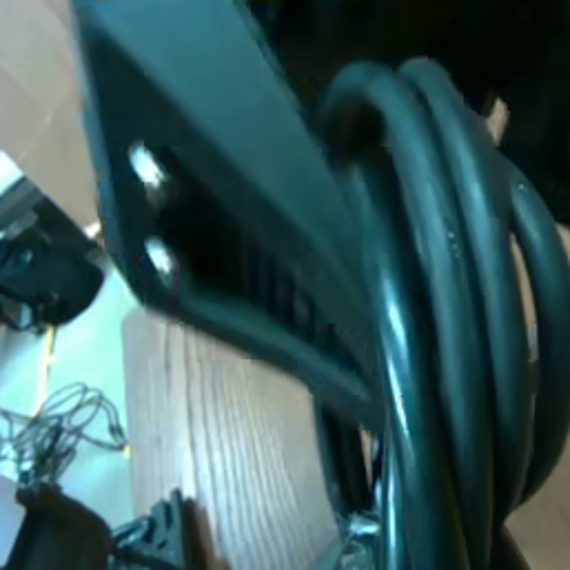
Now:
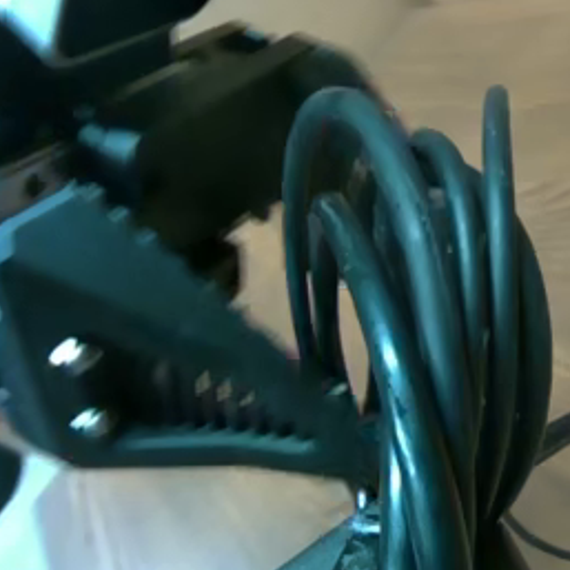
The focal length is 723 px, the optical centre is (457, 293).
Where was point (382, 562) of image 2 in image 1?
on the gripper
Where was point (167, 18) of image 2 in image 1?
moved
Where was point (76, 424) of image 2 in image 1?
moved
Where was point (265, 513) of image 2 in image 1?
hidden
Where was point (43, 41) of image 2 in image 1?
out of view
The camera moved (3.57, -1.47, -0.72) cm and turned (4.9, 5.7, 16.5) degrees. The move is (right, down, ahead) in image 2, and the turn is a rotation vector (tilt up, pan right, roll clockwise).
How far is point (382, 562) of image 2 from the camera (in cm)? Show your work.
Match in image 1: it moves with the camera, so can't triangulate
Depth by eye: about 7.5 cm
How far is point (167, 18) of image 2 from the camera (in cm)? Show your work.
Match in image 1: it moved, so can't triangulate
Depth by eye: about 14.1 cm
